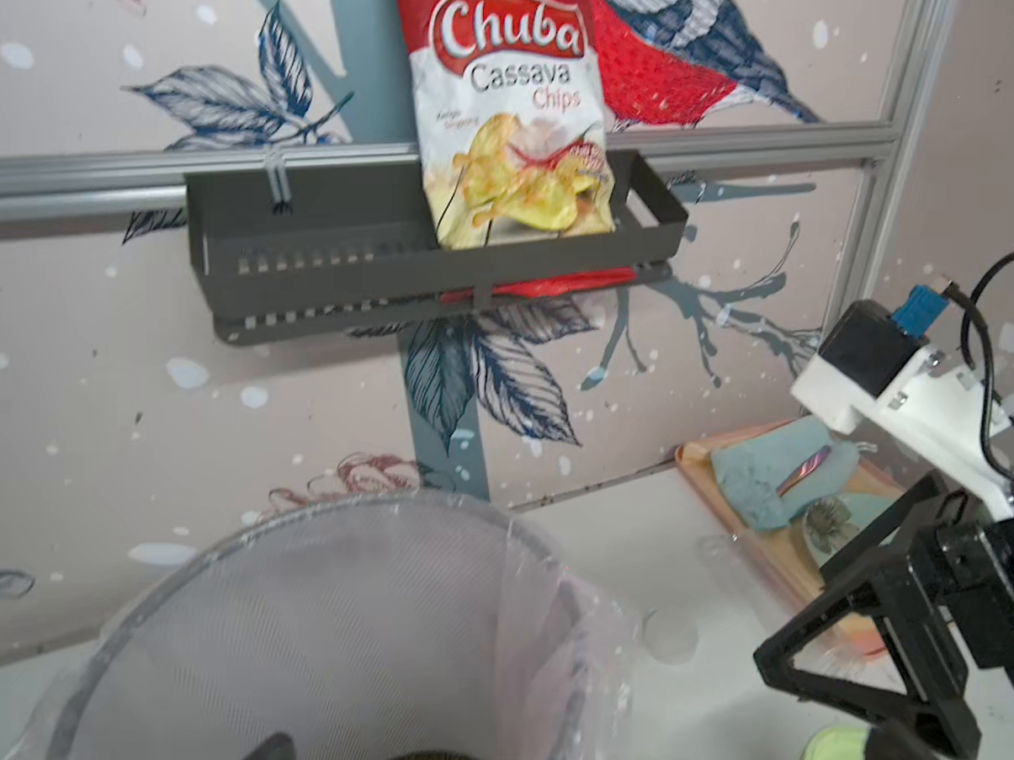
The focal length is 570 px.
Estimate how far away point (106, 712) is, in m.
0.259
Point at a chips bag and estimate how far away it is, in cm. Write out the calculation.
Pixel: (495, 23)
Edge pixels: (414, 97), (599, 76)
Size in pixels = √((599 − 414)² + (97 − 76)²) = 186 px
Physical size ≈ 16.0 cm
Depth = focal length × physical size ÷ size in pixels = 570 × 16.0 ÷ 186 = 49.0 cm
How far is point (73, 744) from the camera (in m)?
0.236
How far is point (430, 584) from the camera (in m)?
0.388
